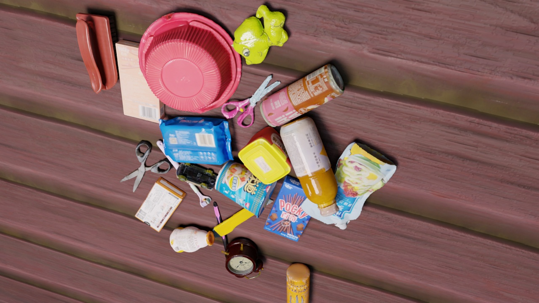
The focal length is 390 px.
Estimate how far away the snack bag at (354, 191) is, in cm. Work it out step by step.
Opposite edges: (377, 151), (322, 221)
Actual size across the view ≈ 17.8 cm
Size in pixels = √((377 − 322)² + (221 − 151)²) = 89 px
Depth = focal length × actual size / size in pixels = 390 × 17.8 / 89 = 78.0 cm
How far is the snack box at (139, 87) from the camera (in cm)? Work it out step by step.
Opposite edges: (135, 42), (145, 120)
Actual size across the view ≈ 15.6 cm
Size in pixels = √((145 − 135)² + (120 − 42)²) = 79 px
Depth = focal length × actual size / size in pixels = 390 × 15.6 / 79 = 77.0 cm
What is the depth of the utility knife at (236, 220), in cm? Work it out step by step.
Opposite edges: (214, 235), (251, 212)
Actual size across the view ≈ 10.2 cm
Size in pixels = √((251 − 214)² + (235 − 212)²) = 44 px
Depth = focal length × actual size / size in pixels = 390 × 10.2 / 44 = 90.4 cm
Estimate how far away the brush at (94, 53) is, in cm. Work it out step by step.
Opposite edges: (86, 13), (99, 92)
Actual size across the view ≈ 15.1 cm
Size in pixels = √((99 − 86)² + (92 − 13)²) = 80 px
Depth = focal length × actual size / size in pixels = 390 × 15.1 / 80 = 73.6 cm
